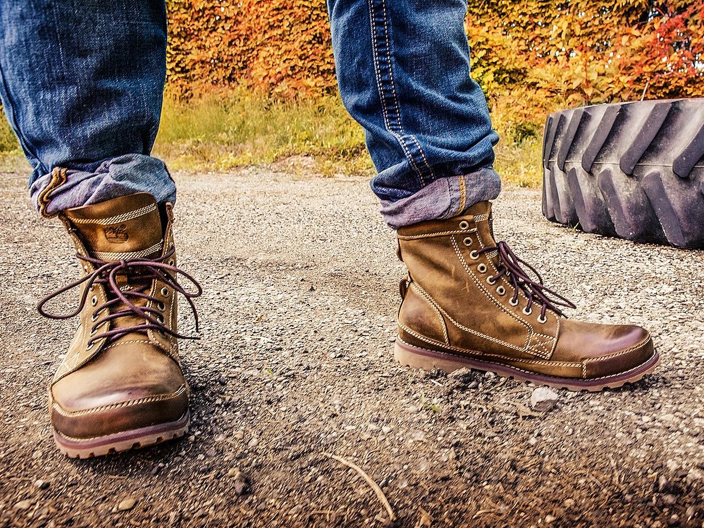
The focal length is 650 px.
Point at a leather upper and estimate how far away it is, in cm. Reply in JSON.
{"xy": [490, 312], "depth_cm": 67.4}
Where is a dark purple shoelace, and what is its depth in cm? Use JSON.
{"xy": [124, 296], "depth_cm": 62.6}
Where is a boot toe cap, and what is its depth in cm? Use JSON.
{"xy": [118, 395], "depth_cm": 56.2}
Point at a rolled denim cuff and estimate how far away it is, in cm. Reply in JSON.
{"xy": [103, 183], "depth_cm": 60.5}
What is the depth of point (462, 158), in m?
0.64
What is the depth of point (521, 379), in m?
0.68
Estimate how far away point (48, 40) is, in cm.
58.5
